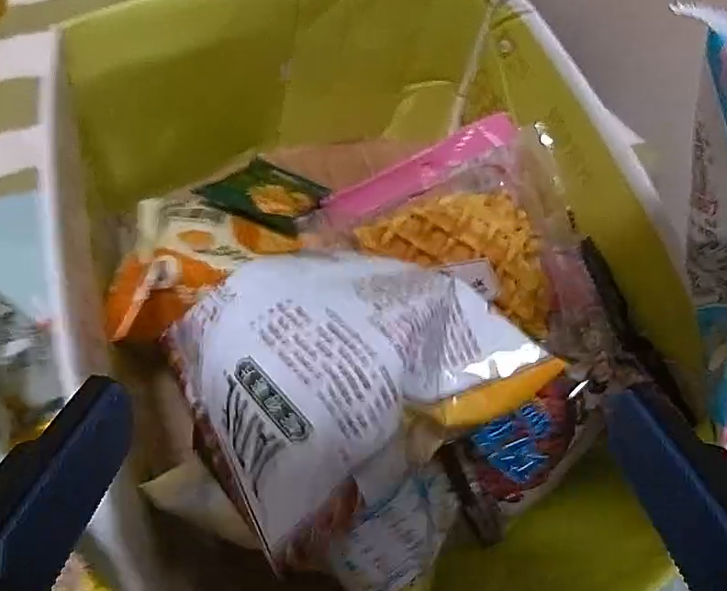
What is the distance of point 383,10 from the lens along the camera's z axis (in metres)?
0.285

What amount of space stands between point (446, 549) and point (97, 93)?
28.5 centimetres

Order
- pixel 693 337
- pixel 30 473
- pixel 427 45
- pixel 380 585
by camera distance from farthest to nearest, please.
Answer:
pixel 427 45, pixel 693 337, pixel 380 585, pixel 30 473

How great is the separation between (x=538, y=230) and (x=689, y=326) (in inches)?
3.42

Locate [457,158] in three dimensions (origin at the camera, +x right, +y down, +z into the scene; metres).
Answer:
(0.050, -0.072, 0.291)

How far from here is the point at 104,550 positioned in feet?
0.470

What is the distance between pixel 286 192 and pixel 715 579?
0.266 m

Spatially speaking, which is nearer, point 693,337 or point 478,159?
point 693,337

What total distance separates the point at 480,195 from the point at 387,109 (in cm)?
13.1

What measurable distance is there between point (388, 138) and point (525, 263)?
6.41 inches

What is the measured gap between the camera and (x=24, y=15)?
1.796 ft

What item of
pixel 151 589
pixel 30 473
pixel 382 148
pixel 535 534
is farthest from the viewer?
pixel 382 148

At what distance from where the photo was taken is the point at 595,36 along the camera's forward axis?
811 mm

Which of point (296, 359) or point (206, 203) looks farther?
point (206, 203)

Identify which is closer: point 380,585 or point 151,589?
point 151,589

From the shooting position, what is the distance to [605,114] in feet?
0.843

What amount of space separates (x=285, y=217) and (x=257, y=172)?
0.053 meters

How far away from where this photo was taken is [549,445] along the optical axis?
0.835 ft

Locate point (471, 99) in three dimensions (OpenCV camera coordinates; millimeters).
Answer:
(69, -125, 342)

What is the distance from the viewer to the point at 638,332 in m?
0.263

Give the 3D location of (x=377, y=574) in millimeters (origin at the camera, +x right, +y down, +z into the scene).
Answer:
(5, 109, 201)

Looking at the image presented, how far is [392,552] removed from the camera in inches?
7.99

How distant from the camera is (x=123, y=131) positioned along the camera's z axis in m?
0.257
